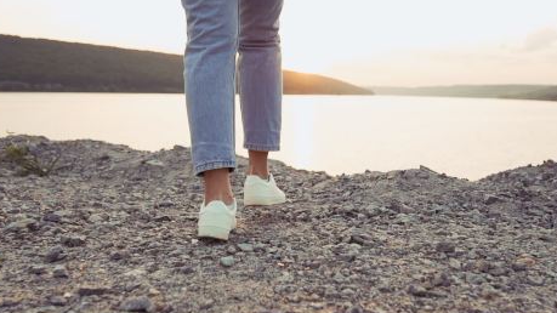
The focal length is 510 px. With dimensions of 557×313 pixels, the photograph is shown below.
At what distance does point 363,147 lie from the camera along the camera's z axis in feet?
24.0

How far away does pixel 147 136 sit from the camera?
7.88m

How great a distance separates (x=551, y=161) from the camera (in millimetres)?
4032

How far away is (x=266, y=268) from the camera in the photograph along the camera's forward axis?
70.2 inches

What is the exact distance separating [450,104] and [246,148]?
3461 cm

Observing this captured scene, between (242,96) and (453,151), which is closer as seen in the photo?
(242,96)

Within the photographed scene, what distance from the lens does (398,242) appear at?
2140 mm

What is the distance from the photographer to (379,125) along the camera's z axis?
12697mm

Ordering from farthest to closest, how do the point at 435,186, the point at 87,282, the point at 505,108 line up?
the point at 505,108 > the point at 435,186 > the point at 87,282

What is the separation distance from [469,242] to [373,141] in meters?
6.20

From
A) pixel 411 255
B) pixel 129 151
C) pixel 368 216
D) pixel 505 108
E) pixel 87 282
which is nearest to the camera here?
pixel 87 282

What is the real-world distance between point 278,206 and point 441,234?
2.95ft

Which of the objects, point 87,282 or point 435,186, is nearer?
point 87,282

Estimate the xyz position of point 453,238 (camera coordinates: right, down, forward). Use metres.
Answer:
(0.75, 0.35, 2.21)

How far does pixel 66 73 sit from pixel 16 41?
10.2 m

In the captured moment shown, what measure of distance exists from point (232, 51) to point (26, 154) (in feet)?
9.76

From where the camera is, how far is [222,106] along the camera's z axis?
210cm

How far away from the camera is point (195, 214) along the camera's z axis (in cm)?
269

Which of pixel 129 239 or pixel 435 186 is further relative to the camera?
pixel 435 186

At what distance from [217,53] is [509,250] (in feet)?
4.63

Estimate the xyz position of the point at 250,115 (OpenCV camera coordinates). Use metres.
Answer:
(-0.15, -0.21, 2.67)

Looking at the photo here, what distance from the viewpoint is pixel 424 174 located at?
11.1ft

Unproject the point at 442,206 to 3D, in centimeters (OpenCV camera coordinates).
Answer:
(88, 27, 279)
